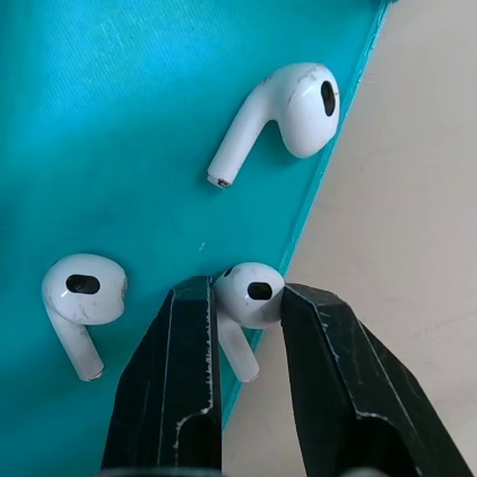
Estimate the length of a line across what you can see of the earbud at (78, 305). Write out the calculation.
Actual size ≈ 2.2 cm
Endpoints: (64, 349), (96, 255)
Size in the image = √((96 - 64)² + (349 - 255)²) = 99 px
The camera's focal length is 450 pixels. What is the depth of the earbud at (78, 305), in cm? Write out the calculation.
Distance from the camera = focal length · actual size / size in the image = 450 · 2.2 / 99 = 10.0 cm
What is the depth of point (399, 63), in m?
0.093
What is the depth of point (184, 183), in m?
0.098
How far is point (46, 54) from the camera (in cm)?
8.8
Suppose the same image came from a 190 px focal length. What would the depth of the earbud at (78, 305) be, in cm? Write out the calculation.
Distance from the camera = focal length · actual size / size in the image = 190 · 2.2 / 99 = 4.2 cm
